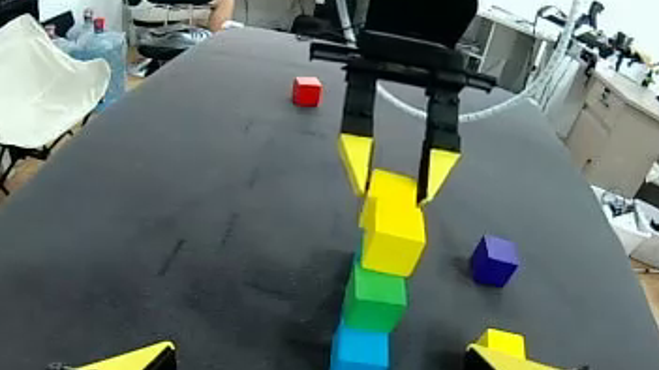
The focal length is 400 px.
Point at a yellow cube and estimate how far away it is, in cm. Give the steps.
Location: (395, 243)
Endpoints: (390, 273), (398, 200)
Span in pixels = √((398 - 390)² + (273 - 200)²) = 73 px
True span ≈ 4.3 cm
Depth = focal length × true span / span in pixels = 400 × 4.3 / 73 = 23.6 cm
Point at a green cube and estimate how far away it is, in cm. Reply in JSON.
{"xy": [372, 308], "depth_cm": 21.8}
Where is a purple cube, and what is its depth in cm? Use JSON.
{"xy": [494, 258], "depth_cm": 30.5}
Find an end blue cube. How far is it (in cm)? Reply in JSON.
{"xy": [361, 352], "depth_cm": 22.0}
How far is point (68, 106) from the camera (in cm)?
118.5
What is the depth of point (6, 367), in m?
0.182
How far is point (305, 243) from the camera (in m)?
0.325
